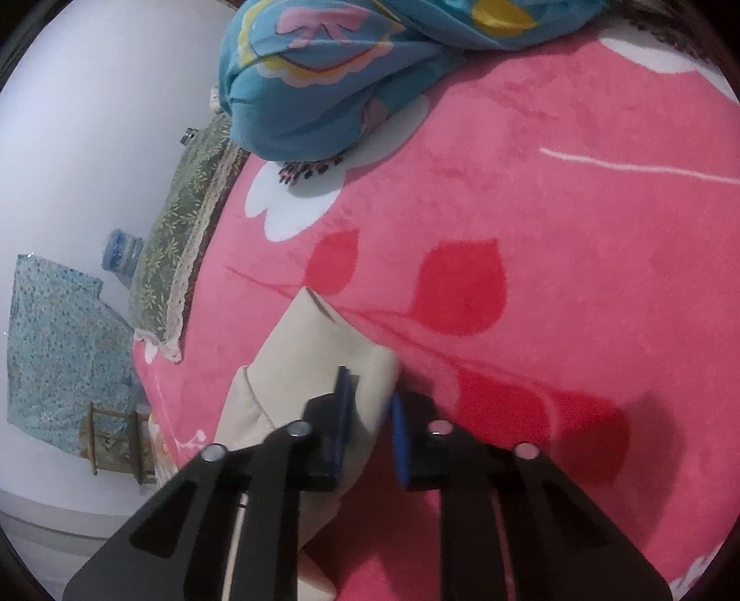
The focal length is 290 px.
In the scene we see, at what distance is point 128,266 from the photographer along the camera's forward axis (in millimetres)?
1232

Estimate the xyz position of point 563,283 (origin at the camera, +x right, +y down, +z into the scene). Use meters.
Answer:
(0.075, -0.008, 0.088)

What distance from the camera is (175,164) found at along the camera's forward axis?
4.441 feet

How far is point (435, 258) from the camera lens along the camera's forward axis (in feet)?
0.419

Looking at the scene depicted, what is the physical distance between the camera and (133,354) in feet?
1.572

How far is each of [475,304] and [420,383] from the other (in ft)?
0.129

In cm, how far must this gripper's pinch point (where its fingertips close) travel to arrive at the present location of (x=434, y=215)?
8.9

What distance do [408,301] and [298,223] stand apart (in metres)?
0.126

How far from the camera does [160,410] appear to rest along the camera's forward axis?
31.2cm

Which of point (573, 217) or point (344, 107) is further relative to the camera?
point (344, 107)

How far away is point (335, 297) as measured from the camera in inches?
6.27

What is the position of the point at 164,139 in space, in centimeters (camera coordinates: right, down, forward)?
(-128.7, -106.3, 124.5)

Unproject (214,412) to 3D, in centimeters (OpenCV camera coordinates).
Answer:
(-13.2, 9.3, 21.2)

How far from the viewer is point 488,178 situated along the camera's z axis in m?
0.122

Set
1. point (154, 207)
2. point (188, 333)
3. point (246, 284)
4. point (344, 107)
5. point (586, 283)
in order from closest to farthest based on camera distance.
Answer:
1. point (586, 283)
2. point (344, 107)
3. point (246, 284)
4. point (188, 333)
5. point (154, 207)

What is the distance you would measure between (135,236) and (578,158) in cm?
192.9

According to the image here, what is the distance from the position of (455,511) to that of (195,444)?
0.898 ft

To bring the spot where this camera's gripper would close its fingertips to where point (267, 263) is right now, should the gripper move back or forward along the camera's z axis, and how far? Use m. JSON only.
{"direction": "forward", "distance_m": 0.091}

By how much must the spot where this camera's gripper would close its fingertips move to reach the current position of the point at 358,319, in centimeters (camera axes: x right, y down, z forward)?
(-0.5, -3.0, 1.4)

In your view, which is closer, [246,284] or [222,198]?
[246,284]

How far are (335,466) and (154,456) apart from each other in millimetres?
570

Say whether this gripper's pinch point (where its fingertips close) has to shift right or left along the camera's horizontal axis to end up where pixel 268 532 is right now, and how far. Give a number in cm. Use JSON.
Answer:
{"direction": "left", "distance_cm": 2.1}

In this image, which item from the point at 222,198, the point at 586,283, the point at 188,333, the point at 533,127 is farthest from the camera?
the point at 222,198

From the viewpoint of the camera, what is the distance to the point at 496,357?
0.097 metres

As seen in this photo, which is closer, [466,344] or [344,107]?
[466,344]

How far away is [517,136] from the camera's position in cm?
11.9
